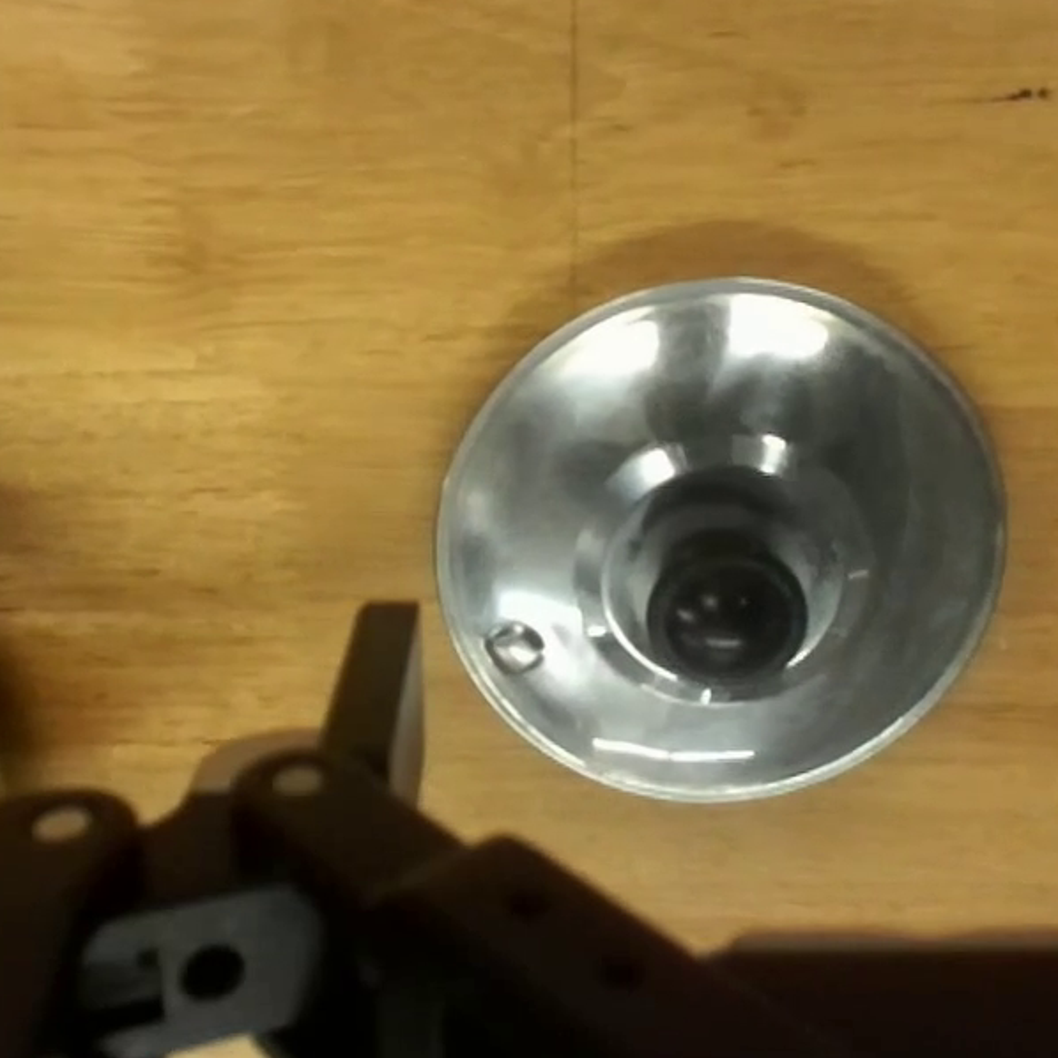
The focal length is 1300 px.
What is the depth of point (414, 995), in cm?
9.2
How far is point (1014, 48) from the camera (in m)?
0.198
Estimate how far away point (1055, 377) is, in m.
0.216
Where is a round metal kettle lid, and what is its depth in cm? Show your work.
Pixel: (726, 496)
Opposite edges: (437, 538), (1004, 538)
Apparent size = 1004 − 437 = 567 px
Actual size ≈ 9.6 cm
Depth = focal length × actual size / apparent size = 1300 × 9.6 / 567 = 22.0 cm
